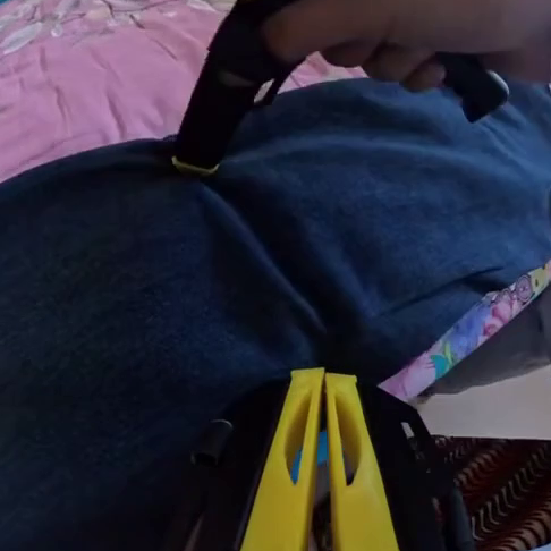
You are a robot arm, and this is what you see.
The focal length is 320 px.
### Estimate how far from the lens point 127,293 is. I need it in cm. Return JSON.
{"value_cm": 13.0}

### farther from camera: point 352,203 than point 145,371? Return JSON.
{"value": true}

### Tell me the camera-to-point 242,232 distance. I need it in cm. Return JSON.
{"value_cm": 15.4}

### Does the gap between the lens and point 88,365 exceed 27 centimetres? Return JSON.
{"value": false}

